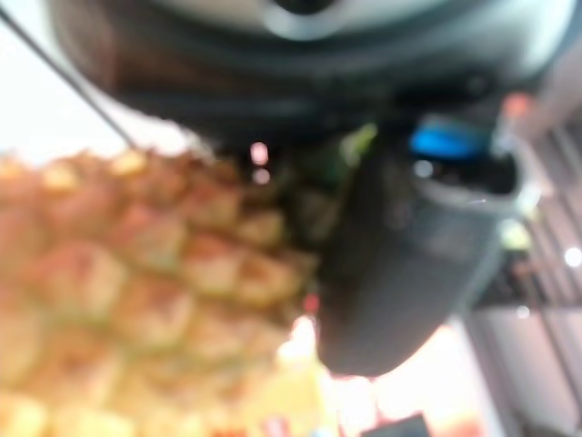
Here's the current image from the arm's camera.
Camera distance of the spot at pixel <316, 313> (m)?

0.069 meters

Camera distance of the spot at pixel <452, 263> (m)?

0.048 meters

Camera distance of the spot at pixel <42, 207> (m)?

0.056 meters

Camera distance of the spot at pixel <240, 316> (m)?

0.063 meters

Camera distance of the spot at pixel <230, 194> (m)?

0.067 meters

